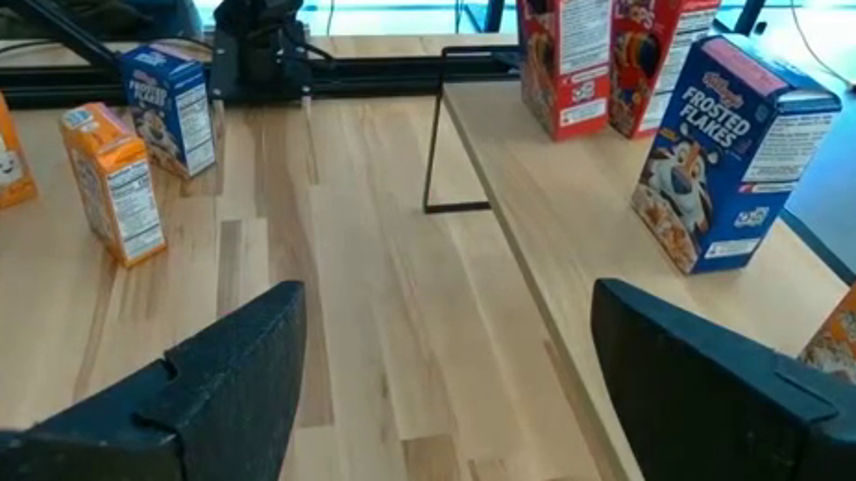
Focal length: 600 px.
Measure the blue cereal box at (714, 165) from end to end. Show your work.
Actual size: about 12.6 cm
Edges: (666, 249), (775, 62)
Size in the image = sqrt((775 - 666)^2 + (249 - 62)^2) = 216 px
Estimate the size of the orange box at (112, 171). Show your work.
Actual size: about 14.0 cm
Edges: (92, 104), (140, 260)
Size in the image = sqrt((140 - 92)^2 + (260 - 104)^2) = 163 px
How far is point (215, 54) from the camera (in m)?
0.792
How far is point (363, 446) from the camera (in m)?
0.422
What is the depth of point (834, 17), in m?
3.549
